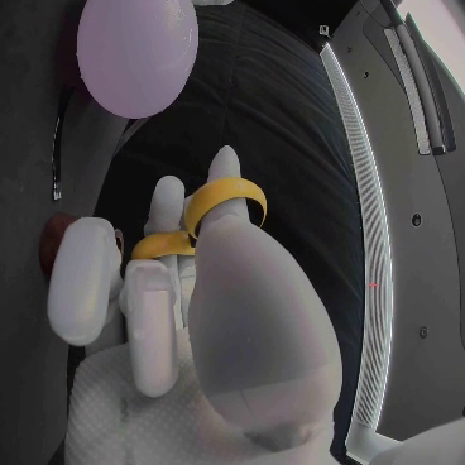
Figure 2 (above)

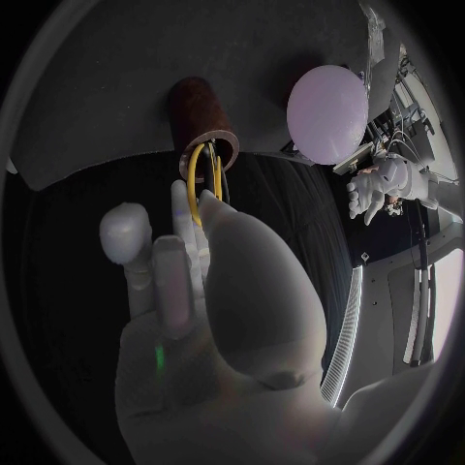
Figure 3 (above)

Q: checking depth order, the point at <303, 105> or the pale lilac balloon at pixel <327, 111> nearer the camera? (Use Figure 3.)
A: the pale lilac balloon at pixel <327, 111>
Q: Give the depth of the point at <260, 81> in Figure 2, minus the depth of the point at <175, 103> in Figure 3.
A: 980 millimetres
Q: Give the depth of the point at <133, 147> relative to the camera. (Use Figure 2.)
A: 641 millimetres
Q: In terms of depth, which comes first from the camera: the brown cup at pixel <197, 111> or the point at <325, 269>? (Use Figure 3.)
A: the brown cup at pixel <197, 111>
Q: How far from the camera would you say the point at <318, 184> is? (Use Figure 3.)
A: 1621 millimetres
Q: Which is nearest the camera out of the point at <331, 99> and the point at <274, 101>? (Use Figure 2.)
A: the point at <274, 101>
